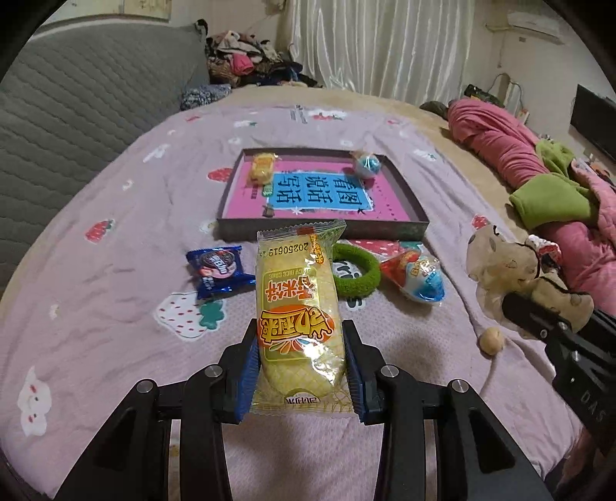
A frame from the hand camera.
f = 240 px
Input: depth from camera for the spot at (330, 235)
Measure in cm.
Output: Its depth is about 13.5 cm.
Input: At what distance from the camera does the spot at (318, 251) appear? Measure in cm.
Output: About 11.9 cm from the camera.
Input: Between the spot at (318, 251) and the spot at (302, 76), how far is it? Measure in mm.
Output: Roughly 2303 mm in a straight line.
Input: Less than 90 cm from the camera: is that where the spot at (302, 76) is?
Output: no
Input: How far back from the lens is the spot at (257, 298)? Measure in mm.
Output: The camera is 113 mm from the spot at (257, 298).
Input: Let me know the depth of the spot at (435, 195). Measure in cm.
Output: Around 42.1 cm.
